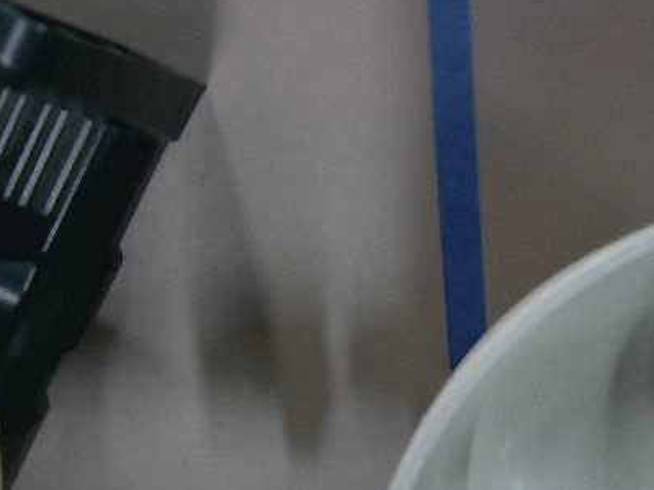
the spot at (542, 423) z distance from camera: 0.18 m
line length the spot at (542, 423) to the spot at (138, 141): 0.11 m
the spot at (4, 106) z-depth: 0.15 m
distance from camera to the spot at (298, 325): 0.19 m
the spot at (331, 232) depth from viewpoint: 0.18 m
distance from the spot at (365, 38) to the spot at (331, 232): 0.05 m
